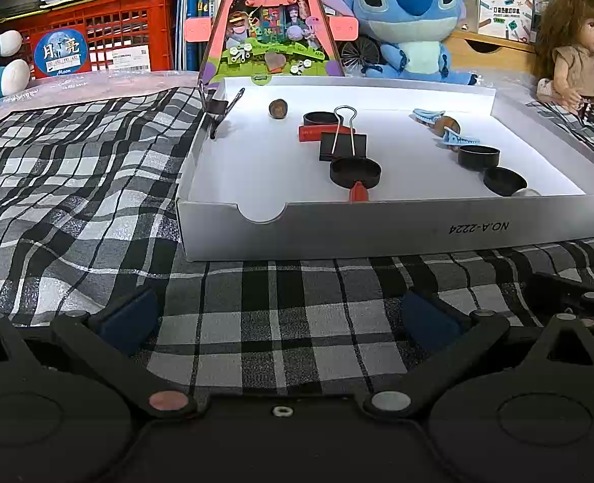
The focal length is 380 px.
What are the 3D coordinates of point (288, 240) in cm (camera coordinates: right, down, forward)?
(-0.4, -0.1, 17.2)

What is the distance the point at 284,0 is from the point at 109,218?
355 mm

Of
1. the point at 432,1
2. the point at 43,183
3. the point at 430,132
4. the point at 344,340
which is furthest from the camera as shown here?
the point at 432,1

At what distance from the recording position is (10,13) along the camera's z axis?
0.38 meters

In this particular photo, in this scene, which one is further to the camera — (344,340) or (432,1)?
(432,1)

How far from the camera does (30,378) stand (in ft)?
0.19

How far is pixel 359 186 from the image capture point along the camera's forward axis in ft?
0.72

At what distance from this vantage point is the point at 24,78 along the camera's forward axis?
16.36 inches

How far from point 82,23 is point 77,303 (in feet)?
1.68

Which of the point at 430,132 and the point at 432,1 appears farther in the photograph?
the point at 432,1

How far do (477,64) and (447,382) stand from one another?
2.015ft

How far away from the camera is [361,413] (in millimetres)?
61

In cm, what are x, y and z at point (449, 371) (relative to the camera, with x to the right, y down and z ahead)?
(3.1, 2.7, 7.0)

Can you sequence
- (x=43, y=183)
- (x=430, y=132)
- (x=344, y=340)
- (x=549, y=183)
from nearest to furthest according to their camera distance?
(x=344, y=340), (x=43, y=183), (x=549, y=183), (x=430, y=132)

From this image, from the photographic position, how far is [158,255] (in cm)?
17.8

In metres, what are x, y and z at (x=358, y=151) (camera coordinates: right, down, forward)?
(0.043, -0.063, 0.258)

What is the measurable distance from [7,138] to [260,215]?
0.32m

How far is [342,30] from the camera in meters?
0.44

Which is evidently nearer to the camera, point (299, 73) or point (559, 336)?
point (559, 336)

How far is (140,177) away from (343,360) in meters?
0.17

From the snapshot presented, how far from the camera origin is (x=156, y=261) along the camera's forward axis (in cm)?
17.5

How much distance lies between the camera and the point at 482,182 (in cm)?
24.6

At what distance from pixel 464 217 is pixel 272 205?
10.5cm
